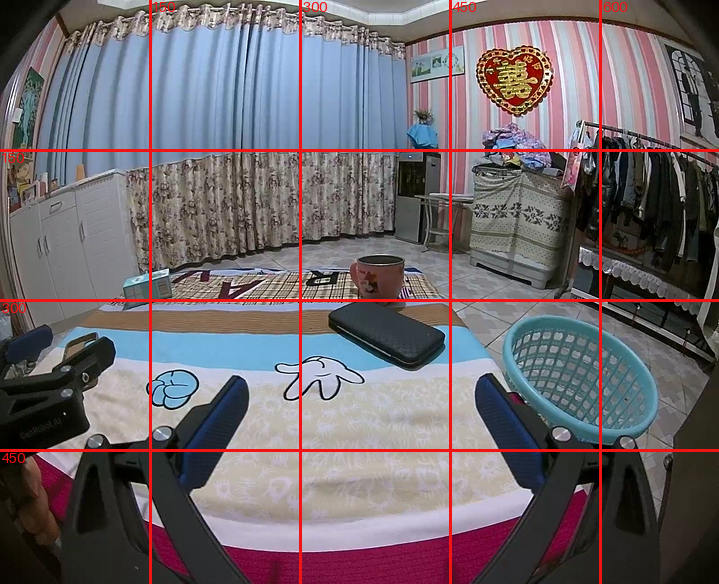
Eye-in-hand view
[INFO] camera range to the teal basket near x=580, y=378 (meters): 0.34
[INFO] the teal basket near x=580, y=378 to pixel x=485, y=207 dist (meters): 1.98
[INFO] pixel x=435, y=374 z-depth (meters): 0.29
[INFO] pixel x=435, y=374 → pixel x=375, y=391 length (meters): 0.08
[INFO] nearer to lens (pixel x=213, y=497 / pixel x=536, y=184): pixel x=213, y=497
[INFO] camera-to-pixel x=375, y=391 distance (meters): 0.27
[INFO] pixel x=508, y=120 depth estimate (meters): 1.95
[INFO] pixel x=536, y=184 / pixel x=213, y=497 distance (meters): 2.23
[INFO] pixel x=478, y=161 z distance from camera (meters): 1.95
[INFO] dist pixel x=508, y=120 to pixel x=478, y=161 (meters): 0.69
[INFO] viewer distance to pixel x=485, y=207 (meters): 2.02
